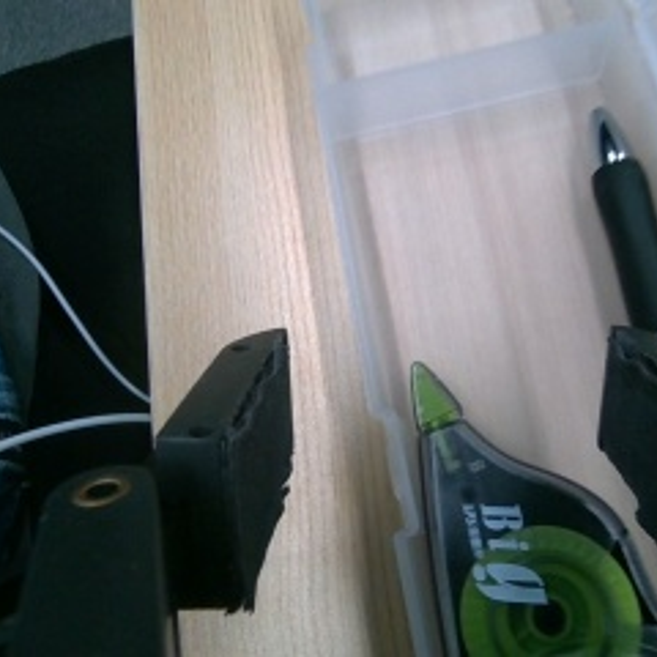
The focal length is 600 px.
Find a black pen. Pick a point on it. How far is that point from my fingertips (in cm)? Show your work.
Where the fingertips would meet: pixel (442, 374), depth: about 11.2 cm
Black pen: pixel (641, 247), depth: about 12.3 cm
Forward = object depth - fingertip depth = 12.3 - 11.2 = 1.1 cm
Right of the fingertips: about 4.2 cm
Down from the fingertips: about -2.5 cm
Distance = sqrt(forward^2 + right^2 + down^2) = sqrt(1.1^2 + 4.2^2 + (-2.5)^2) = 5.0 cm
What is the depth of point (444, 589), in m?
0.11
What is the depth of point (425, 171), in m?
0.14
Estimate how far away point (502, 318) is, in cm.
13.3
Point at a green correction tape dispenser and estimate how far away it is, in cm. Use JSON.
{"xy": [521, 581], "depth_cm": 10.4}
